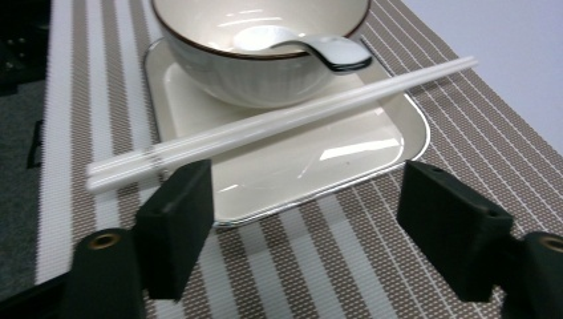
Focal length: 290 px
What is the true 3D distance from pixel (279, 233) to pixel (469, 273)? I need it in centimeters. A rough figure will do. 9 centimeters.
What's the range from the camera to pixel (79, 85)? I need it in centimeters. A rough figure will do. 20 centimeters.
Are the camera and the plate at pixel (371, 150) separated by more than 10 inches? No.
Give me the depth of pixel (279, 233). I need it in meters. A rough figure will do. 0.15 meters.
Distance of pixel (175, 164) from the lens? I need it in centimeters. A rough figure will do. 15 centimeters.
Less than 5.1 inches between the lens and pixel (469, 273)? Yes.
